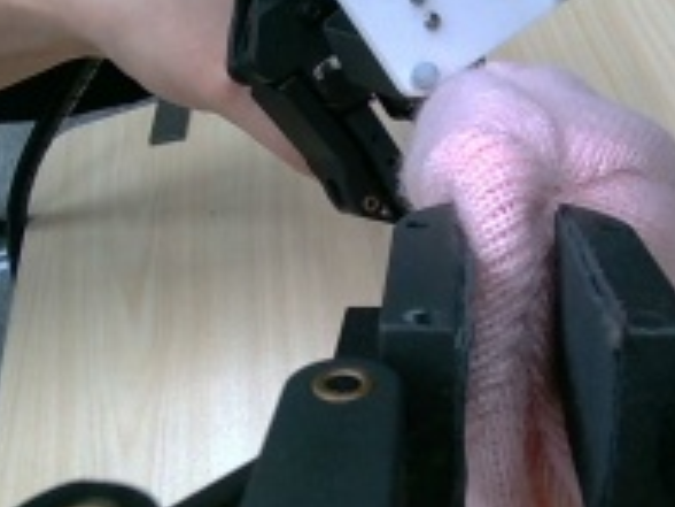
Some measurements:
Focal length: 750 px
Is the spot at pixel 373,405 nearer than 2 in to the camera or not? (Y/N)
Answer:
N.
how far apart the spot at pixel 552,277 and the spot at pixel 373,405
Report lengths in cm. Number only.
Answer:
4.7
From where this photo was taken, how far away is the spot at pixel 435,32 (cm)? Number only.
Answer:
18.4
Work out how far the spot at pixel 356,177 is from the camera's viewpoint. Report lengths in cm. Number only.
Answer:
24.8
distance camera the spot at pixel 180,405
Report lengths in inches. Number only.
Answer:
13.5
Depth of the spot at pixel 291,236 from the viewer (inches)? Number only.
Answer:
14.7
